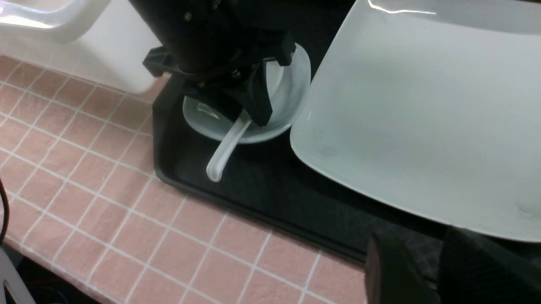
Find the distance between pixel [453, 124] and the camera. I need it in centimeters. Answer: Approximately 36.1 cm.
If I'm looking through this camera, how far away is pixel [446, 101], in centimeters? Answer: Approximately 37.3 cm.
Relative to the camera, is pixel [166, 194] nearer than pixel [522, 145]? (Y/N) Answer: N.
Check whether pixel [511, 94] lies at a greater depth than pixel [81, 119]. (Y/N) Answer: N.
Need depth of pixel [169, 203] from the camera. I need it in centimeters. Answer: Approximately 39.1 cm.
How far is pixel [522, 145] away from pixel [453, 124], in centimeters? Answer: Approximately 5.9 cm.
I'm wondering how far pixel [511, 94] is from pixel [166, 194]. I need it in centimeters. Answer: Approximately 35.0 cm.
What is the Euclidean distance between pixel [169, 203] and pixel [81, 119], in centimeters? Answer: Approximately 17.3 cm.
